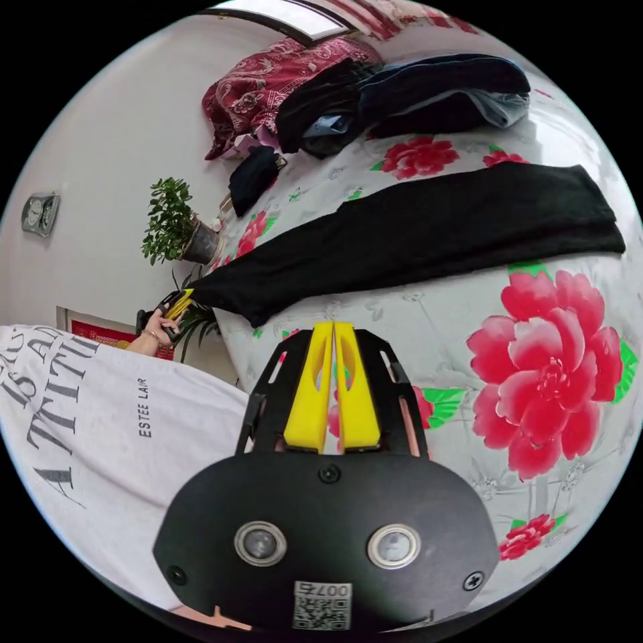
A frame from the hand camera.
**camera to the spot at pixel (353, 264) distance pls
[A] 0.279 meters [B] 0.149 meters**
A

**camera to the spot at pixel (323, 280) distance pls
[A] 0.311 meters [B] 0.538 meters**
A

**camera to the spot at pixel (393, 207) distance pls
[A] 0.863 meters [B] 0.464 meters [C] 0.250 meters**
C

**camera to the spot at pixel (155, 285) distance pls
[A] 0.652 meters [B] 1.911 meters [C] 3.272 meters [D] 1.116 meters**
D

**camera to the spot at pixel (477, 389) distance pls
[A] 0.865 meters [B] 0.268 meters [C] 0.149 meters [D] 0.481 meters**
C

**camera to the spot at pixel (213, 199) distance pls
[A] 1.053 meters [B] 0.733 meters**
A

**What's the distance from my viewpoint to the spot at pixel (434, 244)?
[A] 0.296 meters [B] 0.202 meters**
B

